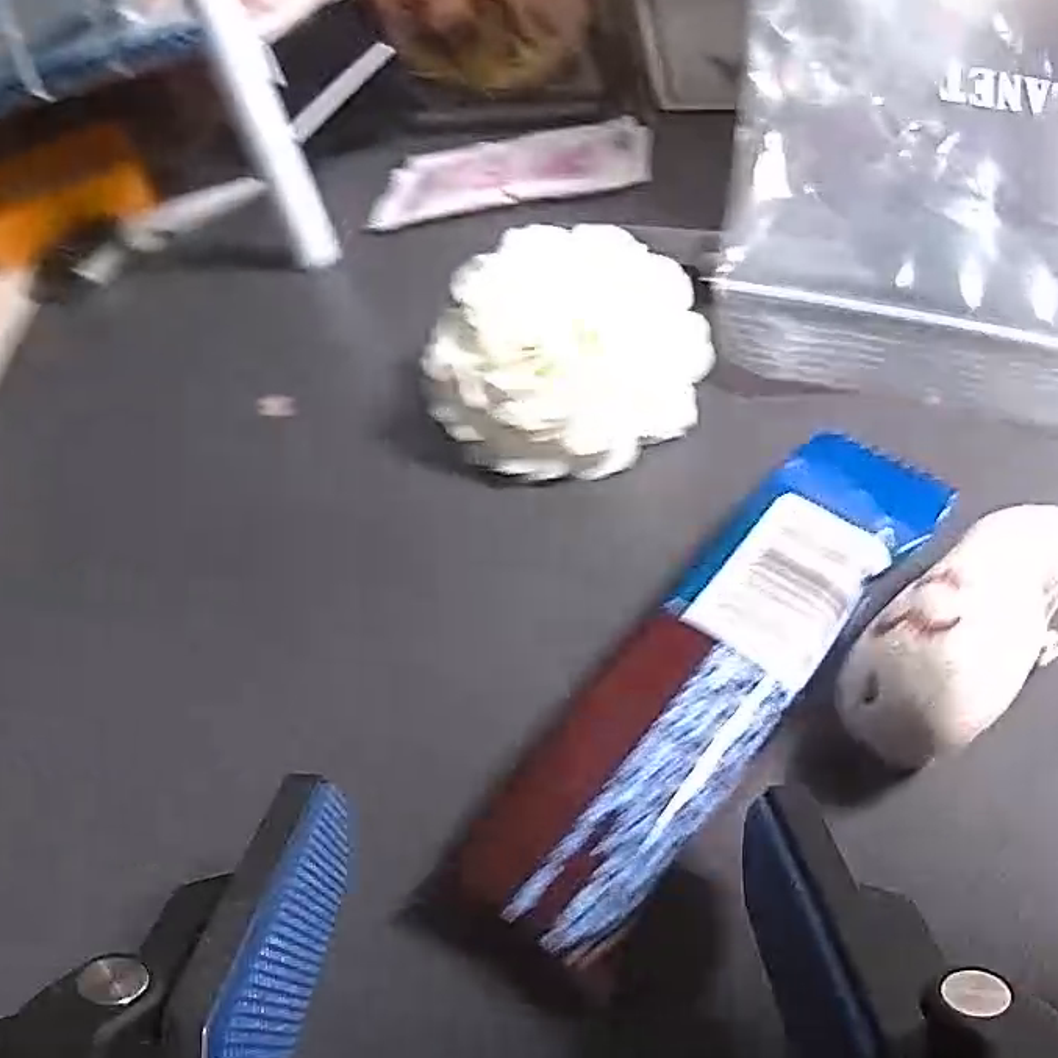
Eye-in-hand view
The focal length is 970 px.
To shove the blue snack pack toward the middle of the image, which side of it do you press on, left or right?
Right
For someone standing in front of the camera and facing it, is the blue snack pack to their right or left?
Left
